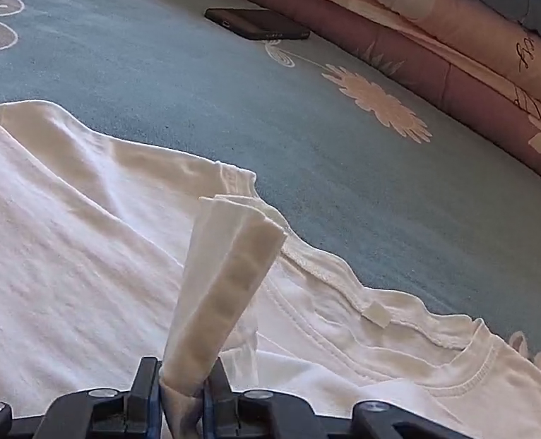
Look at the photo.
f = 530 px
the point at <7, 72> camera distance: 30.7 cm
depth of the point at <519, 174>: 70.9 cm
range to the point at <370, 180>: 41.6 cm
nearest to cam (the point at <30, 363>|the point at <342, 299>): the point at <30, 363>
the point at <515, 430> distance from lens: 25.7 cm
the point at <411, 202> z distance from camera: 42.2 cm
